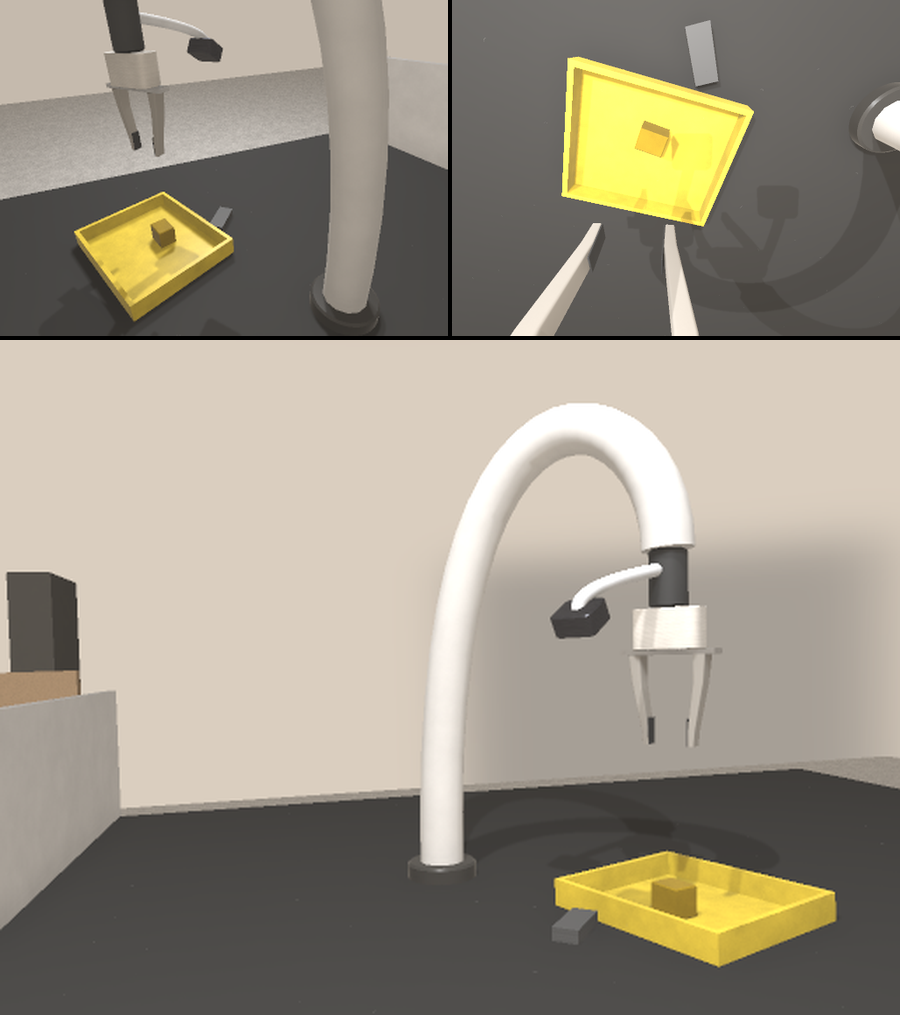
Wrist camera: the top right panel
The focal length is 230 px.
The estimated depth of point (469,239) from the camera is 42.6 centimeters.
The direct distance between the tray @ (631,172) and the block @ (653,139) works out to 8.4 centimeters.
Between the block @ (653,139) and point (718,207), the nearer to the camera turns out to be the block @ (653,139).
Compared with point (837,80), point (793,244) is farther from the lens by 13.8 centimeters.
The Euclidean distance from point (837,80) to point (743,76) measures 11.7 centimeters.
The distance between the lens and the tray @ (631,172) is 35.1 centimeters.
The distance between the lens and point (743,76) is 28.7 centimeters.
